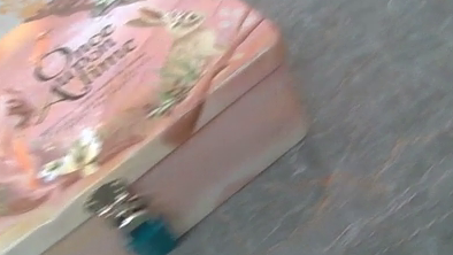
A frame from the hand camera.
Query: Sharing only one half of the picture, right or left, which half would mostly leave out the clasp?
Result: Right.
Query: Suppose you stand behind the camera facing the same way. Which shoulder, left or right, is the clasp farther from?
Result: Right.
